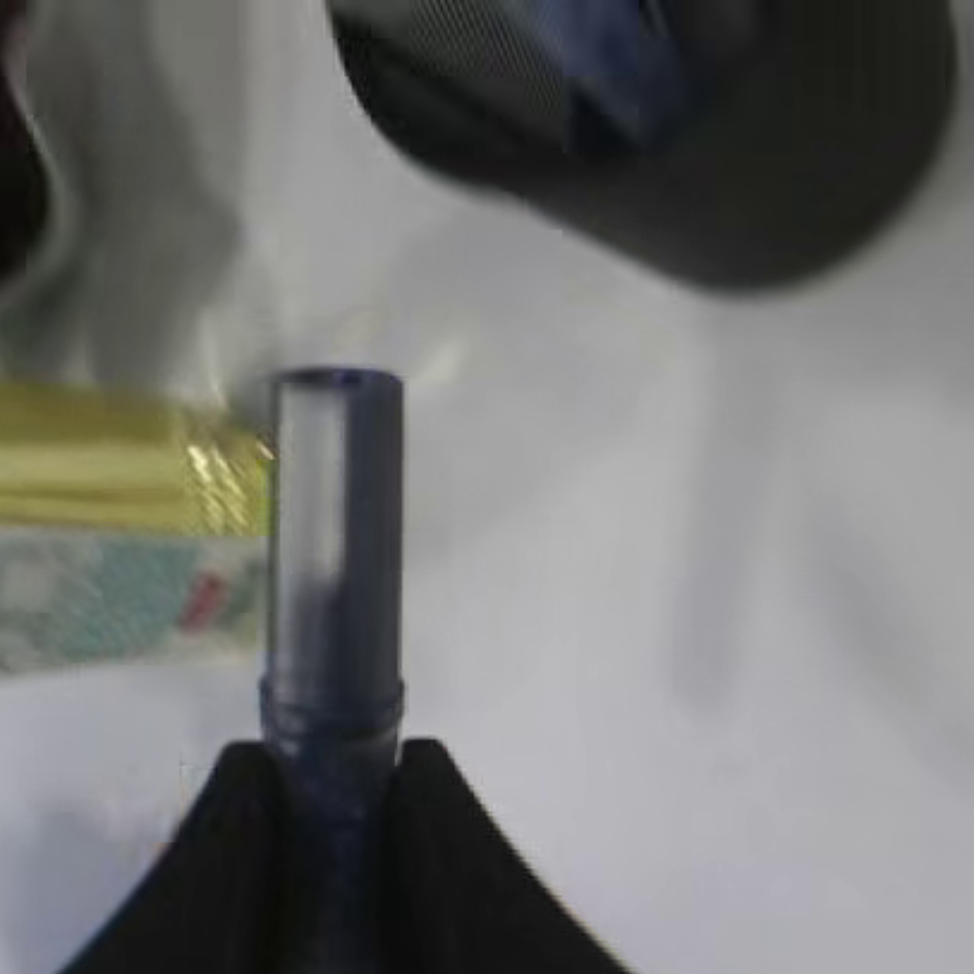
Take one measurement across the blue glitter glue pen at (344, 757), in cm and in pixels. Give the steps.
True span ≈ 1.1 cm
Edges: (274, 757), (396, 757)
Span in the image = 396 − 274 = 122 px
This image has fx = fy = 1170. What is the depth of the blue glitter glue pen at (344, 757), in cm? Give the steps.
Depth = focal length × true span ÷ span in the image = 1170 × 1.1 ÷ 122 = 10.5 cm
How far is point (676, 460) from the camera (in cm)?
27.3
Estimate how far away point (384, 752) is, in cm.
10.6
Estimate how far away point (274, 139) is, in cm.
33.6
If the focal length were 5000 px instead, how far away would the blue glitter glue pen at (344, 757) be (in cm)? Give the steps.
Depth = focal length × true span ÷ span in the image = 5000 × 1.1 ÷ 122 = 45.1 cm
